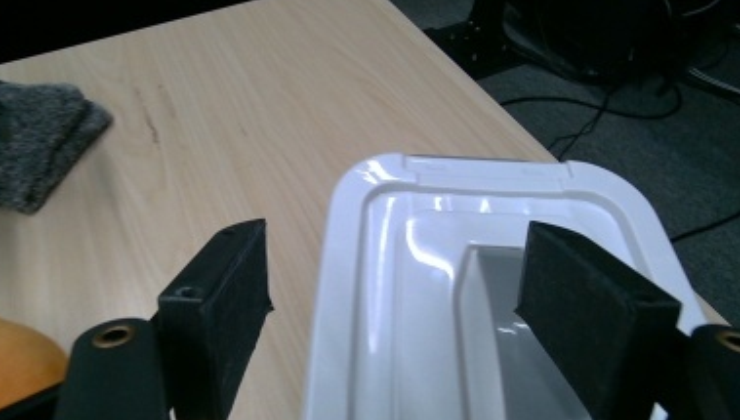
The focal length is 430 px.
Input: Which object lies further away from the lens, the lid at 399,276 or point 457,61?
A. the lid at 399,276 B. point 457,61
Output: B
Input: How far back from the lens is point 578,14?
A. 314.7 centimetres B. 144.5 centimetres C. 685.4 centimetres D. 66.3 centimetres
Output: B
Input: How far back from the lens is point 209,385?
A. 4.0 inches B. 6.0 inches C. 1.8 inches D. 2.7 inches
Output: D
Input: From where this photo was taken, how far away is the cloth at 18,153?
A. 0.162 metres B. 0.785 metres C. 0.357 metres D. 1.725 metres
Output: C
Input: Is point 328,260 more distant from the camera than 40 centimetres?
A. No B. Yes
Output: A
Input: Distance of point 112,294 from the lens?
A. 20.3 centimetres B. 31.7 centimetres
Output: B
